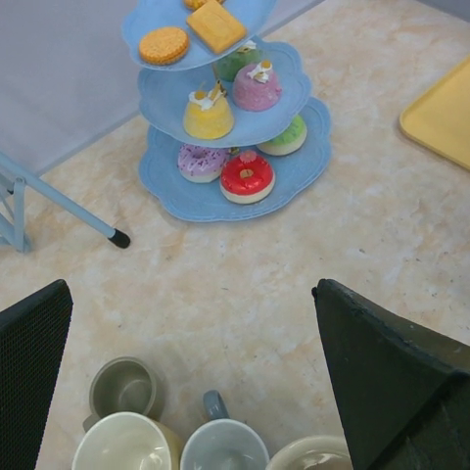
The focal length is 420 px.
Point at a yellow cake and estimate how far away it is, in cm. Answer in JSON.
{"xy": [208, 117], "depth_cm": 44.7}
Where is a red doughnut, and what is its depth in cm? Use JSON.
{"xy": [248, 176], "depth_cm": 53.3}
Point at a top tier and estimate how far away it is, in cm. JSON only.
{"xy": [138, 24], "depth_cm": 42.3}
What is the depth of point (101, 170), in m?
0.637
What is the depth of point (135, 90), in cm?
69.1
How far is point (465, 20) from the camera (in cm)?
62.2
